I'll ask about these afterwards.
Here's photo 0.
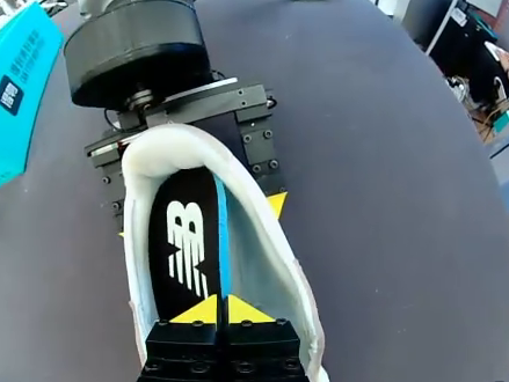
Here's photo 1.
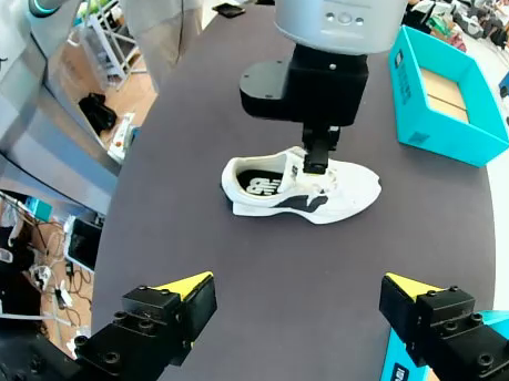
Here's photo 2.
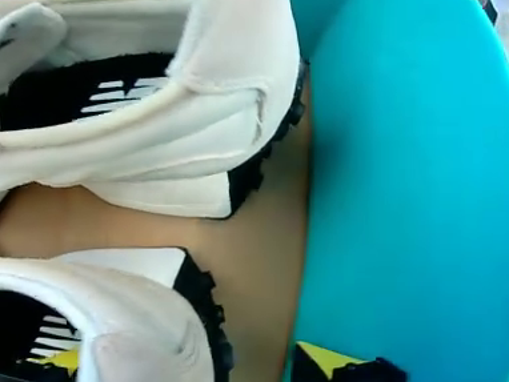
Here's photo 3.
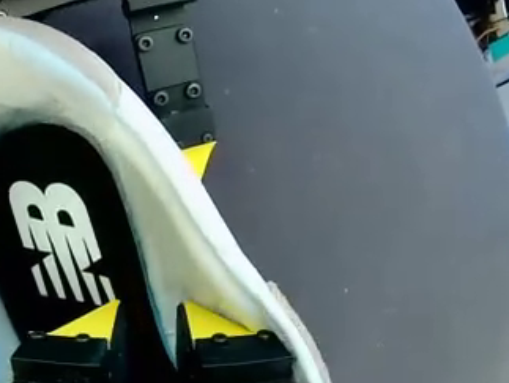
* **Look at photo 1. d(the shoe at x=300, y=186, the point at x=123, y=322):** 12 inches
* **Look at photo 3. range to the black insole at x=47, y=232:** 4 inches
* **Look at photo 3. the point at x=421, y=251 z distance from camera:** 8 inches
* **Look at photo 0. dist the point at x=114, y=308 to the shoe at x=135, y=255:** 4 inches
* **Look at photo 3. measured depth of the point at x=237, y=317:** 4 inches
